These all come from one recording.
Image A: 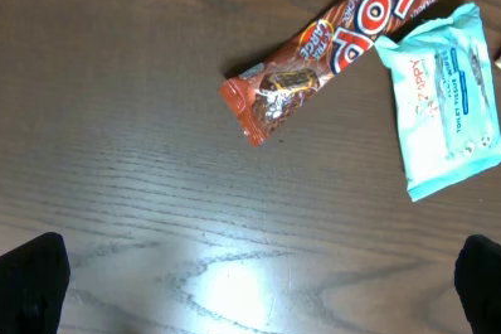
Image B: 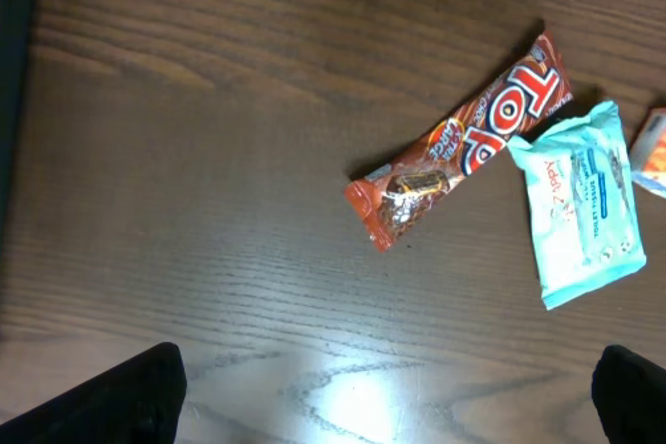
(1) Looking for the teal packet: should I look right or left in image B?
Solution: right
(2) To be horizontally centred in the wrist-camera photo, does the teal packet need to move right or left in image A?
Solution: left
